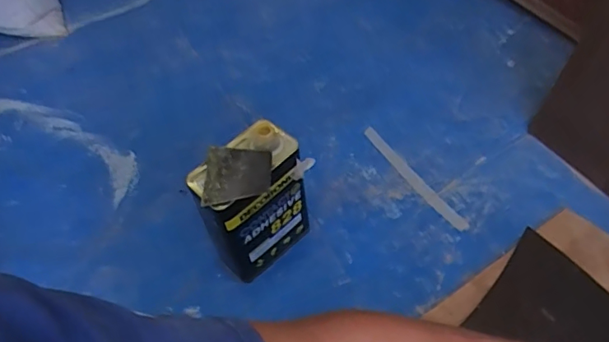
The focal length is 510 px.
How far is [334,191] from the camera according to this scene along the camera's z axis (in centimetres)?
100.8

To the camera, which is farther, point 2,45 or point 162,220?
point 2,45

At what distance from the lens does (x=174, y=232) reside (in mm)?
993

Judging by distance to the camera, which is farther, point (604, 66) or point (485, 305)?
point (604, 66)

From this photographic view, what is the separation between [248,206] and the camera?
2.456 ft

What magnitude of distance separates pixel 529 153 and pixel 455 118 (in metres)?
0.167

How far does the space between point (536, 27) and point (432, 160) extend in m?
0.575

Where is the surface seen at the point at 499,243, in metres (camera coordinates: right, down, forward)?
(0.347, 0.130, 0.913)

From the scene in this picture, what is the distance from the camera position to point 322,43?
1322 mm

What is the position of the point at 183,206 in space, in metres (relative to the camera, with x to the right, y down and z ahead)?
(-0.244, 0.072, 1.029)

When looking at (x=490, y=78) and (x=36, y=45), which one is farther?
(x=36, y=45)

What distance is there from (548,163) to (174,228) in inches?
29.51

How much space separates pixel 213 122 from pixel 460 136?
60.8cm

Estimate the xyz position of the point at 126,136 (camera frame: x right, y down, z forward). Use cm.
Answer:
(-42.1, -8.1, 121.1)

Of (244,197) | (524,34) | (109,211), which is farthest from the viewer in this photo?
(524,34)

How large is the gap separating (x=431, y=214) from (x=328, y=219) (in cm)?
19.3

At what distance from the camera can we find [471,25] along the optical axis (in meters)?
1.378

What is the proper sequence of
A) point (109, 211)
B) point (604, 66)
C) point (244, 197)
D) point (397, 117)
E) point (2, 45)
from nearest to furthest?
point (244, 197) → point (604, 66) → point (109, 211) → point (397, 117) → point (2, 45)

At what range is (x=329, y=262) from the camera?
2.970 ft

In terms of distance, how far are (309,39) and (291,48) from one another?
0.054m

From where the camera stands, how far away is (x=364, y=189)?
102.5 centimetres

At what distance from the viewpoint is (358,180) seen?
1039mm

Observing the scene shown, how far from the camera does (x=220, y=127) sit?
4.167 feet
